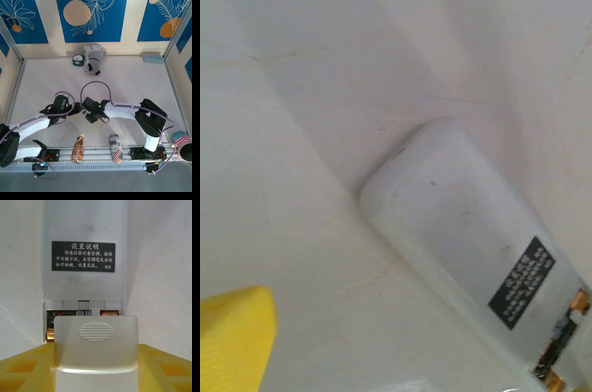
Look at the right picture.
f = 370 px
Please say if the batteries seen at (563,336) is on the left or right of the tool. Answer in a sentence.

To line up with the batteries seen at (563,336), the gripper must shift right.

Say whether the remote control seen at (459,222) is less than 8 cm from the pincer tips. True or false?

true

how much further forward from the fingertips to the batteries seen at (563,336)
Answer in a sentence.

The axial distance from the jaws to the batteries seen at (563,336) is 1.7 in.

